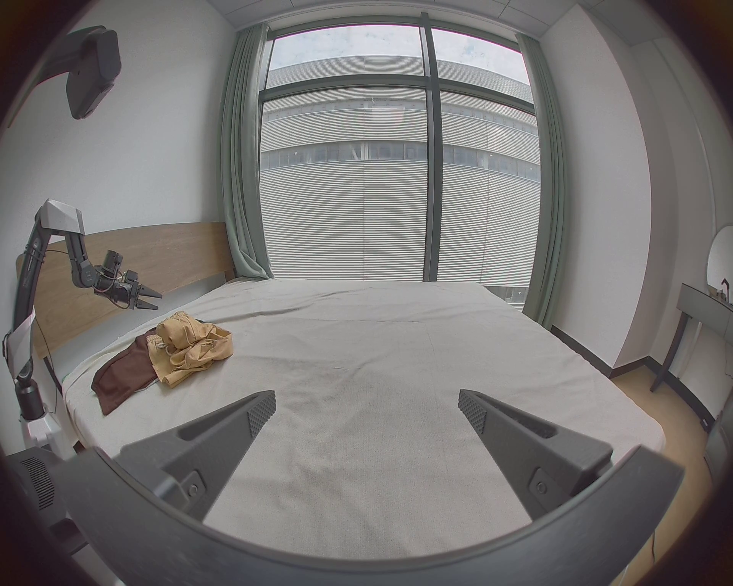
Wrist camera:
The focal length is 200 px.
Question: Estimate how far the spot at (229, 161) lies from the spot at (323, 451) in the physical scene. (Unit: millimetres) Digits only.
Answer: 1834

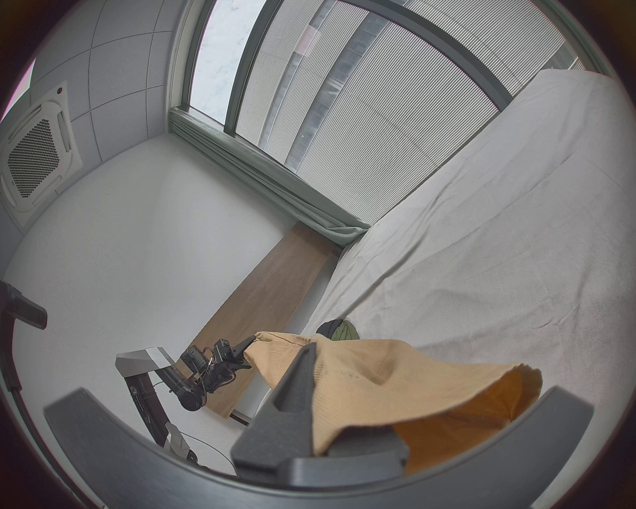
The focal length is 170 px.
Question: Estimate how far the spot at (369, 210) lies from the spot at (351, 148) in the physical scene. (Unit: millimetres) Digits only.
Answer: 474

